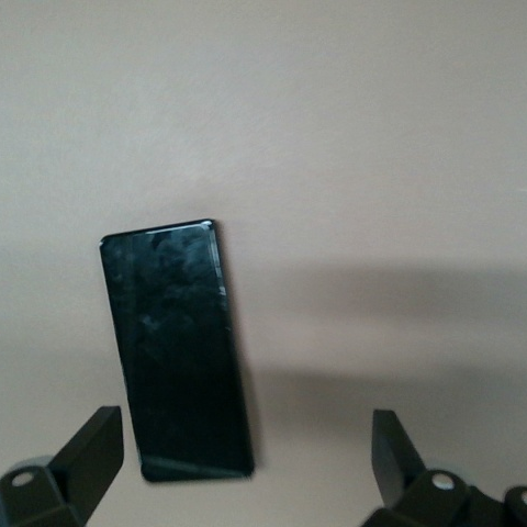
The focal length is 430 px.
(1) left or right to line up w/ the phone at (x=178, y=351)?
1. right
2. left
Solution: 2
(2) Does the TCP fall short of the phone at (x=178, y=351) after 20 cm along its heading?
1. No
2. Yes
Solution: 1
